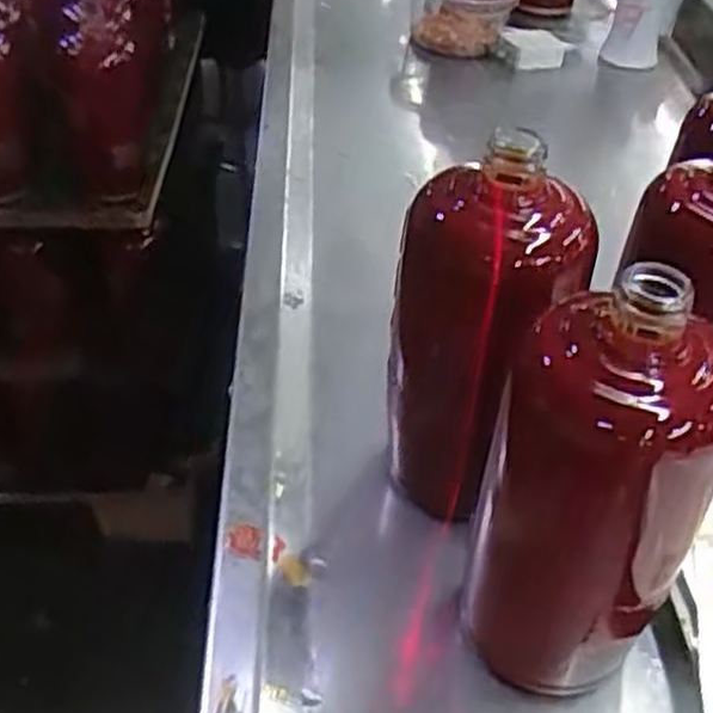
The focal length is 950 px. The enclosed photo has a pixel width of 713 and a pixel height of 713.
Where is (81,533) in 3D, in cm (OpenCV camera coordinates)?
(-35.7, 22.9, 125.4)

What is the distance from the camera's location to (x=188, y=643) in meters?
1.233

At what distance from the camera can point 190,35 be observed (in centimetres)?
131.0

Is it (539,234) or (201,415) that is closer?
(539,234)

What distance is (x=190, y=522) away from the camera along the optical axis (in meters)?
1.262

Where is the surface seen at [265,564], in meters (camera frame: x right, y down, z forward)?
(-0.042, 0.097, 0.447)

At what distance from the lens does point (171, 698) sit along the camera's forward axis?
1.198 m

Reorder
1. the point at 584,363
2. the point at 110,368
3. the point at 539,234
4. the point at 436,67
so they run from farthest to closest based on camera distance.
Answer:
1. the point at 110,368
2. the point at 436,67
3. the point at 539,234
4. the point at 584,363

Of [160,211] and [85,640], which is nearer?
[160,211]

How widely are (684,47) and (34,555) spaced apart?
39.85 inches

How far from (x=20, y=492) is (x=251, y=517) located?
86.8 centimetres

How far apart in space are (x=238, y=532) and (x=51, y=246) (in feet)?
2.286

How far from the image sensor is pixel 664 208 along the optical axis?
1.459 feet

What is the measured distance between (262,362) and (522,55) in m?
0.559

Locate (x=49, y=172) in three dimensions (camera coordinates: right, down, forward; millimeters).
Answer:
(-315, -189, 979)

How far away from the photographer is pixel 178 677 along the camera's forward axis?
121.7cm

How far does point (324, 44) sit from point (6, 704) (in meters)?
0.867

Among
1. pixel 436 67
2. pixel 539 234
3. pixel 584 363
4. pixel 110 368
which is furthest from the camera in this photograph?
pixel 110 368

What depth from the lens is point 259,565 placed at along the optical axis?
0.446m

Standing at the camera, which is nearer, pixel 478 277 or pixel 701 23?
pixel 478 277

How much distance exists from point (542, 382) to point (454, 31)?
70.5 cm

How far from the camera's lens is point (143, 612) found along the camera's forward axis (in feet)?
4.055

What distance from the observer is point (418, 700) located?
1.339 feet
